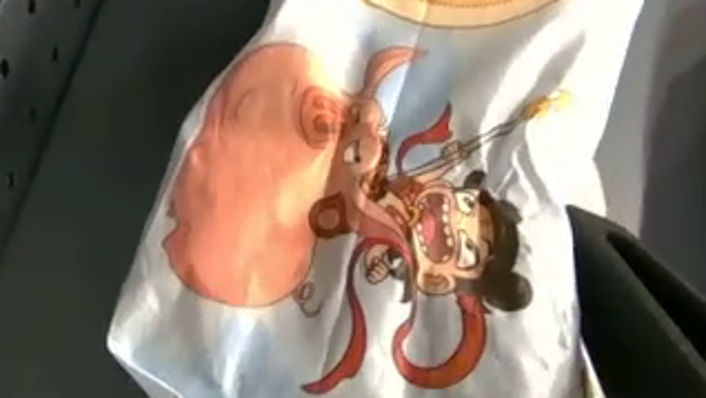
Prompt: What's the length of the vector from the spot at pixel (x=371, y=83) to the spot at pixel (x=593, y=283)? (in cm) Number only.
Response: 4.5

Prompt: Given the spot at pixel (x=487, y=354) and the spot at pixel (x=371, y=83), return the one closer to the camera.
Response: spot at pixel (x=487, y=354)

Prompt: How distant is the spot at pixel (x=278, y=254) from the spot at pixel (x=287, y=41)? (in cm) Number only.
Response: 3.8

